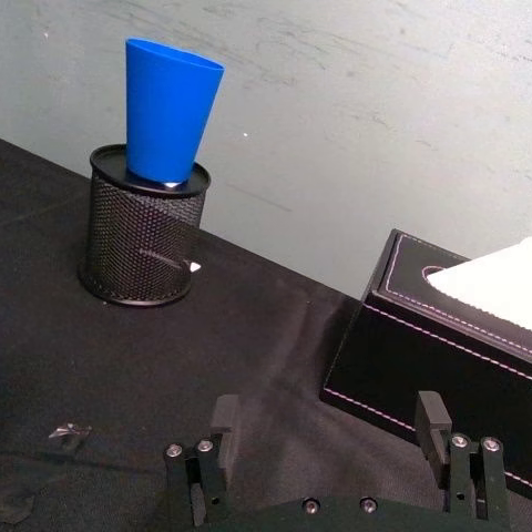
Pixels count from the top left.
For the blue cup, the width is 2.0 inches.
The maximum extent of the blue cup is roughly 3.7 inches.
